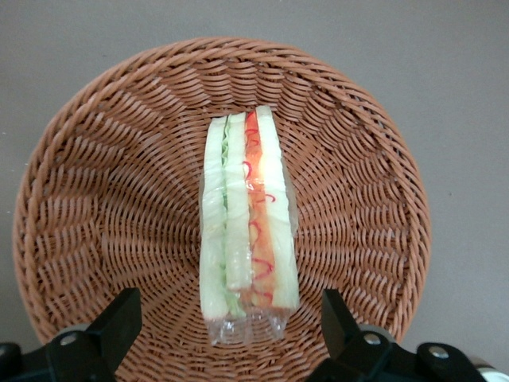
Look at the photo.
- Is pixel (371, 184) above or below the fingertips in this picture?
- above
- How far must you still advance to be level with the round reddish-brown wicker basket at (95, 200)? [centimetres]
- 9.1cm
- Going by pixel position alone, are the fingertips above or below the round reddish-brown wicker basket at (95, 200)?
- below
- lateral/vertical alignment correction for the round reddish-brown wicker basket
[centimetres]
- 11.7cm left and 3.4cm up
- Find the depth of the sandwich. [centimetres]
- 16.0cm
